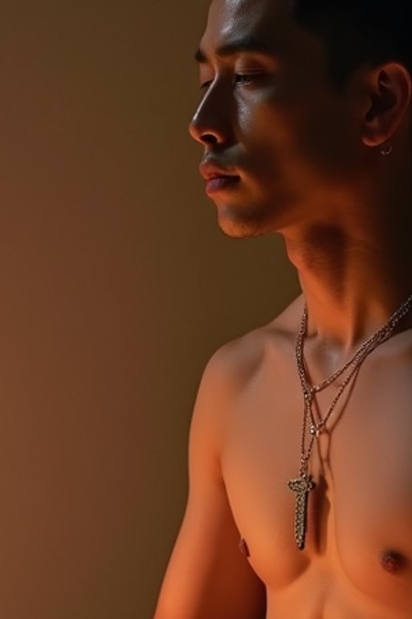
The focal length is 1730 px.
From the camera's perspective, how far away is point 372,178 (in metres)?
1.81

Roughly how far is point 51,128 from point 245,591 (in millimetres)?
1290

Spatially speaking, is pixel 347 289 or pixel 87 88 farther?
pixel 87 88

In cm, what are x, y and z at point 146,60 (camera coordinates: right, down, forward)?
(-11, -44, 313)

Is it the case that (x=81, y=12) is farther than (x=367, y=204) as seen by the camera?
Yes

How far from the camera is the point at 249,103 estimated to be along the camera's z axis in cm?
177

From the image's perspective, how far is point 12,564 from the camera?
3111 mm

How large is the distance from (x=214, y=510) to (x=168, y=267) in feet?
3.99

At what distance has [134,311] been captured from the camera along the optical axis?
315 centimetres

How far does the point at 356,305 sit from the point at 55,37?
139cm

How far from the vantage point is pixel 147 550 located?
125 inches

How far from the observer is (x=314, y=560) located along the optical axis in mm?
1798

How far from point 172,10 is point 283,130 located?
142 cm

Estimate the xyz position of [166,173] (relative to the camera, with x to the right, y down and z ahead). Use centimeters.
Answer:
(-7, -25, 315)

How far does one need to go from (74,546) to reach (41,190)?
645 mm

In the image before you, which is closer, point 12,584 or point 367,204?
point 367,204

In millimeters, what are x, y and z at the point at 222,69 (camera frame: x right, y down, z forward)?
(18, -249, 1807)

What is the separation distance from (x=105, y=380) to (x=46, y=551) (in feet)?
1.08

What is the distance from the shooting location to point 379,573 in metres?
1.70

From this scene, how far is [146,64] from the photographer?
313 cm

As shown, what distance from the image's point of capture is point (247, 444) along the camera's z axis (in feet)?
6.27
